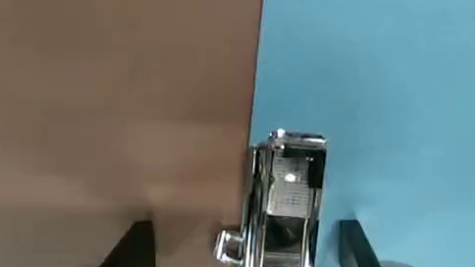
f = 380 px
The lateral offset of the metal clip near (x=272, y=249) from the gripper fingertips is 0.01 metres to the right.
